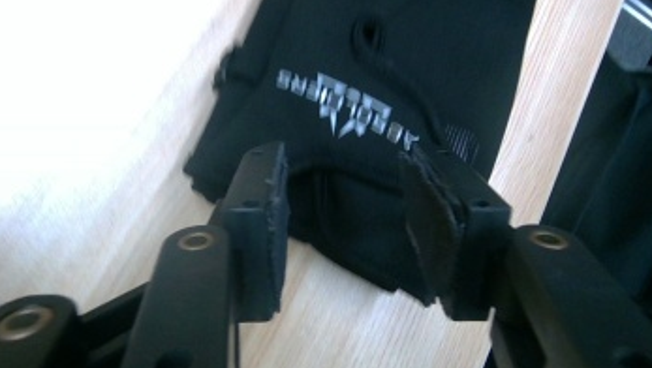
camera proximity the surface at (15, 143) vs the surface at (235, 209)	The surface at (235, 209).
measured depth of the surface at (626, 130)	8.9 inches.
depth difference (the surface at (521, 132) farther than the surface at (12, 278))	1.9 inches.
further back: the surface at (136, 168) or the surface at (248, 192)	The surface at (136, 168).
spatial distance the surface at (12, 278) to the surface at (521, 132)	8.1 inches.
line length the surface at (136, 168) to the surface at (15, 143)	1.6 inches.
